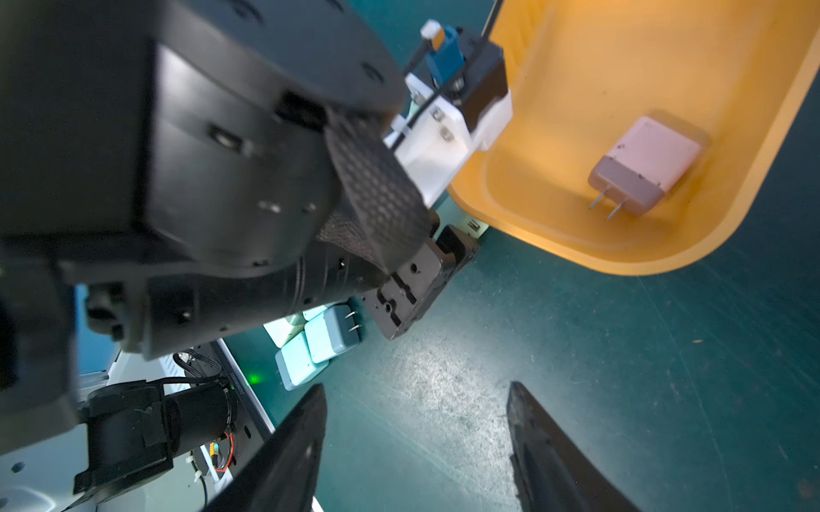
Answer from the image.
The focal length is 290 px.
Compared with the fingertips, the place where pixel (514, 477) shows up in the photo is lower.
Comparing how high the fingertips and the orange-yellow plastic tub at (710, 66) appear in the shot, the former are lower.
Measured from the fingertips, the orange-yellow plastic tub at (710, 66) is 27.4 centimeters away.
